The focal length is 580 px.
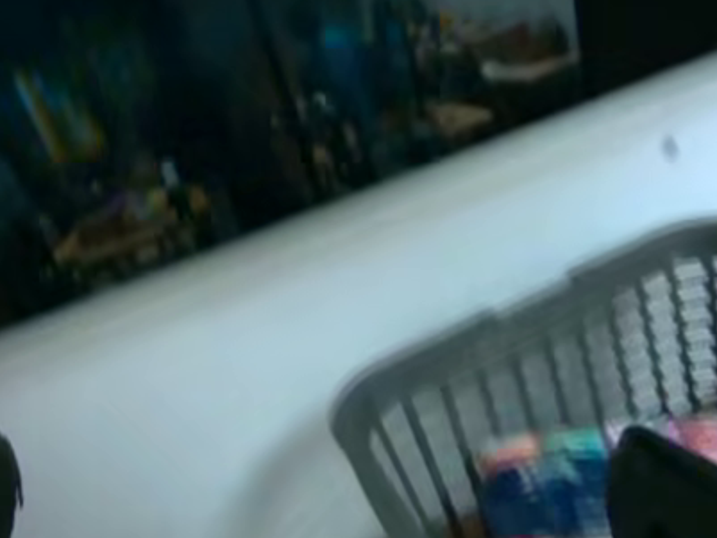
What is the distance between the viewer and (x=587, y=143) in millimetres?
602

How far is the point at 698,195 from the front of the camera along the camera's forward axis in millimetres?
658

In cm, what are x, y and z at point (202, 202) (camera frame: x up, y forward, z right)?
(6.9, 59.8, -16.3)

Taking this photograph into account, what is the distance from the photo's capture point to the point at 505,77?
0.66 meters

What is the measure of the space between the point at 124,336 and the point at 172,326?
0.04m

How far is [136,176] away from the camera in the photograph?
573mm

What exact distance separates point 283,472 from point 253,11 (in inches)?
18.88

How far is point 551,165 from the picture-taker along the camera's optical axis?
59.9cm

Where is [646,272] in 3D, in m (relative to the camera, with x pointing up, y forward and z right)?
(-0.003, 0.557, 0.269)

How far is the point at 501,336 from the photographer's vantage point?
52.7cm

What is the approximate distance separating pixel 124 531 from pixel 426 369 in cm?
36.5

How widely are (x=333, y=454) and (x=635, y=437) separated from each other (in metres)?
0.57

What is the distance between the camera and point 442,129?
65.2 centimetres

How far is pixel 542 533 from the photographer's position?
1.575 feet

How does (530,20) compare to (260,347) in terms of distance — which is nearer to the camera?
(260,347)

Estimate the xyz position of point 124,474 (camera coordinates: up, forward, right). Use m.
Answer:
(-0.207, 0.574, -0.236)

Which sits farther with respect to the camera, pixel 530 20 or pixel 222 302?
pixel 530 20

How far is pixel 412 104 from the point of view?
0.64 metres

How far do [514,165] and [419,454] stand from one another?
0.29 metres

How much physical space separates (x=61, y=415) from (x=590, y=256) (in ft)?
1.85

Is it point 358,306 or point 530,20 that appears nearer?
point 358,306
